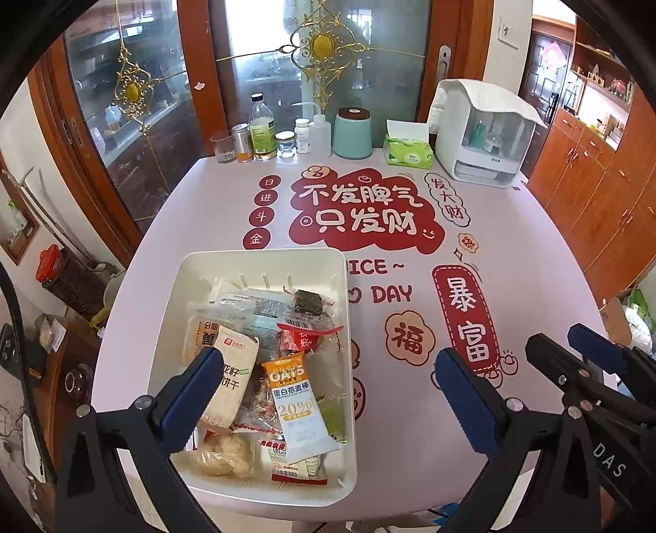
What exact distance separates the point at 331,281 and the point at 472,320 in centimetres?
24.9

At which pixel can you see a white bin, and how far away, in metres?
[262, 262], 0.363 metres

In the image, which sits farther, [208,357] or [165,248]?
[165,248]

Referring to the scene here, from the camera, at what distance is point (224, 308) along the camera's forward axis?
0.321 m

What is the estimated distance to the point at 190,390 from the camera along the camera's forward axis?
0.075 metres

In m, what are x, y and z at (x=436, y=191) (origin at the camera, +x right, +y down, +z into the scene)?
(0.281, -0.221, 0.577)

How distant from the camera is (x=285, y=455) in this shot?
224mm

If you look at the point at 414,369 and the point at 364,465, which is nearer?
the point at 364,465

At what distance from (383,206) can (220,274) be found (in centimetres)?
36.7

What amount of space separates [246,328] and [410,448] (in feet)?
0.888

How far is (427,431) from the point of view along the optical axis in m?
0.276

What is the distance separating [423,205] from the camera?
0.540 metres

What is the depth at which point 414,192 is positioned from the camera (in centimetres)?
57.1

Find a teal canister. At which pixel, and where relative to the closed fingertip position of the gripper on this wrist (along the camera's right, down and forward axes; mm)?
(352, 133), offset (70, -420, 461)

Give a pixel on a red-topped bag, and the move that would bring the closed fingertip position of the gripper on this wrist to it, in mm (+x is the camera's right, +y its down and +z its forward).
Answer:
(303,336), offset (-28, 38, 178)

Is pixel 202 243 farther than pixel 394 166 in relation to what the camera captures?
No

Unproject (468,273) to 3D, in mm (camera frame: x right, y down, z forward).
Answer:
(271, -9, 427)

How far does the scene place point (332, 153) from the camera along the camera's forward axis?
2.213 feet

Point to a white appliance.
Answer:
(484, 131)

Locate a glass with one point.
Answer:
[223, 148]

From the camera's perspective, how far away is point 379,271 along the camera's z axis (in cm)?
43.1

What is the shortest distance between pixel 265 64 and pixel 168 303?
2.196ft

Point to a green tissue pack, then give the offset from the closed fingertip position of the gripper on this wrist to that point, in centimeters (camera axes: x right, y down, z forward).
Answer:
(408, 149), offset (22.3, -38.5, 47.0)
